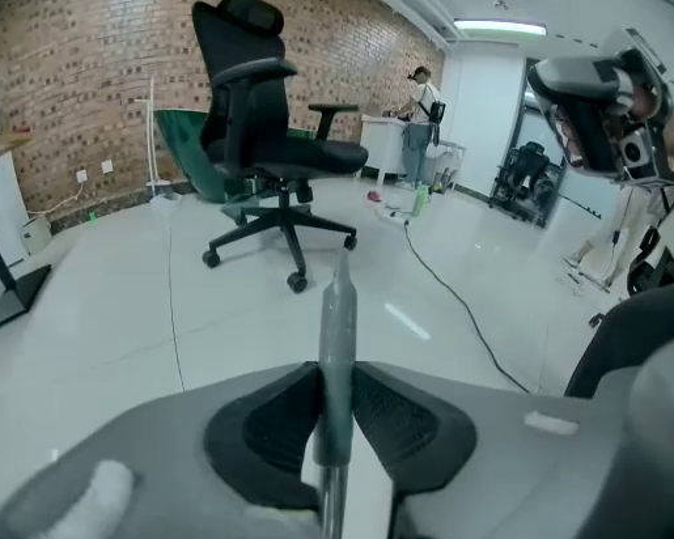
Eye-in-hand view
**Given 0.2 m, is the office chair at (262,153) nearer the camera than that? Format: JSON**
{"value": false}

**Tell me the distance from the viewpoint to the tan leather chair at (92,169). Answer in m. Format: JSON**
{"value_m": null}

